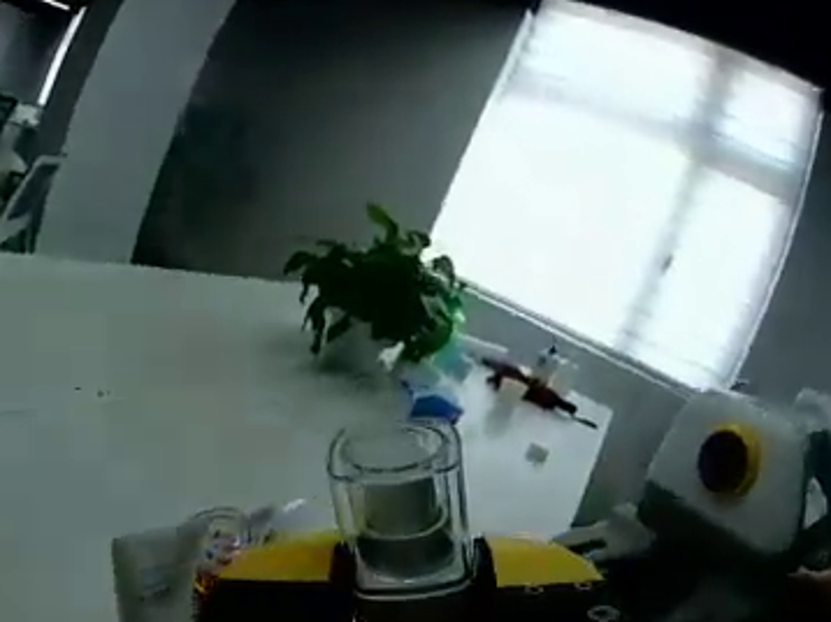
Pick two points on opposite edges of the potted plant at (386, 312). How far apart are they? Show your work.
True span ≈ 33.7 cm
Endpoints: (341, 241), (419, 364)
Span in the image = √((419 - 341)² + (364 - 241)²) = 146 px
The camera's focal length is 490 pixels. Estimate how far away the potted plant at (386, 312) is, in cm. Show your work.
Depth = focal length × true span / span in the image = 490 × 33.7 / 146 = 113.1 cm
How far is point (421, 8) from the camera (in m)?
2.807
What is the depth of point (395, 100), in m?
2.854
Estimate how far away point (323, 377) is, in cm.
100.6
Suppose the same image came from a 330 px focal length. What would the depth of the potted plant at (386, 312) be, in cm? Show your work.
Depth = focal length × true span / span in the image = 330 × 33.7 / 146 = 76.2 cm
